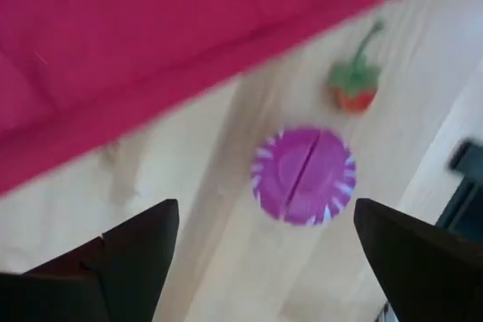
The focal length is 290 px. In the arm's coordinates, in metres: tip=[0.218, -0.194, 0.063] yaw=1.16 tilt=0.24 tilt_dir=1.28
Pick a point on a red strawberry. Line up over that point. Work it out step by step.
Red strawberry: pixel (352, 80)
Where the gripper would land: (232, 160)
Gap right in the image ≈ 0.065 m
Gap up in the image ≈ 0.047 m
Image right, in the arm's axes = (cos(yaw), sin(yaw)) = (cos(1.16), sin(1.16)) = (0.399, 0.917)
Image up, in the arm's axes = (-sin(yaw), cos(yaw)) = (-0.917, 0.399)
Move = gap right * image right + gap up * image up = 0.065 * (0.399, 0.917) + 0.047 * (-0.917, 0.399) = (-0.017, 0.078) m
Goal = tip + move = (0.218, -0.194) + (-0.017, 0.078) = (0.201, -0.116) m
Distance to move = sqrt((-0.017)^2 + 0.078^2) = 0.080 m
Lined up before moving (within 0.02 m)? 0.080 >= 0.02, so no
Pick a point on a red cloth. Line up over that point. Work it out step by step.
Red cloth: pixel (74, 67)
Where the gripper would land: (232, 160)
Gap right in the image ≈ -0.077 m
Gap up in the image ≈ 0.054 m
Image right, in the arm's axes = (cos(yaw), sin(yaw)) = (cos(1.16), sin(1.16)) = (0.399, 0.917)
Image up, in the arm's axes = (-sin(yaw), cos(yaw)) = (-0.917, 0.399)
Move = gap right * image right + gap up * image up = -0.077 * (0.399, 0.917) + 0.054 * (-0.917, 0.399) = (-0.080, -0.049) m
Goal = tip + move = (0.218, -0.194) + (-0.080, -0.049) = (0.138, -0.243) m
Distance to move = sqrt((-0.080)^2 + (-0.049)^2) = 0.094 m
Lined up before moving (within 0.02 m)? 0.094 >= 0.02, so no
